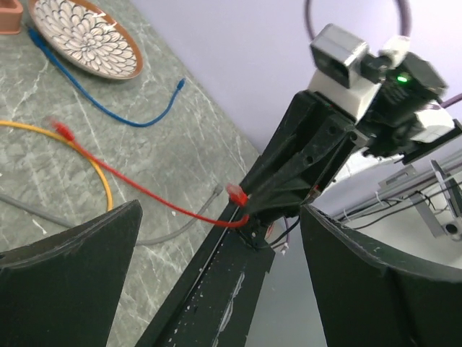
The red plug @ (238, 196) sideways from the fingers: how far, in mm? right by 13
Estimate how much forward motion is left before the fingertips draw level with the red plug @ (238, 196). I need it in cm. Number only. 6.7
